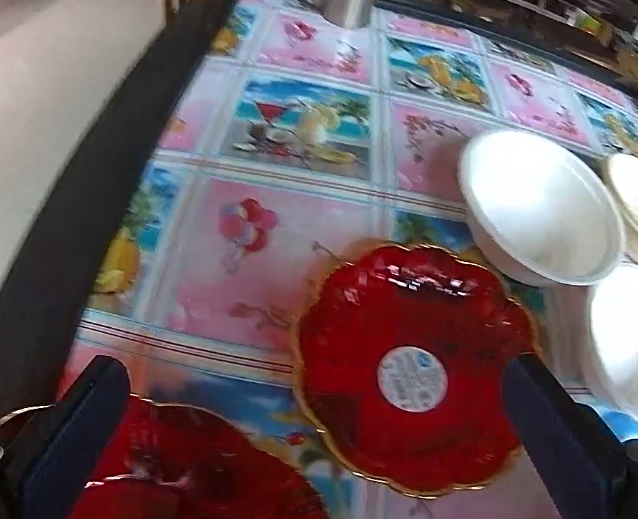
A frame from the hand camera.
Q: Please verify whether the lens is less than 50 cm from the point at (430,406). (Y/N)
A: Y
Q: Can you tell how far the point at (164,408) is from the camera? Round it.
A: 0.19 m
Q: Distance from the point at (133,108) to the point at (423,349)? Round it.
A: 0.31 m
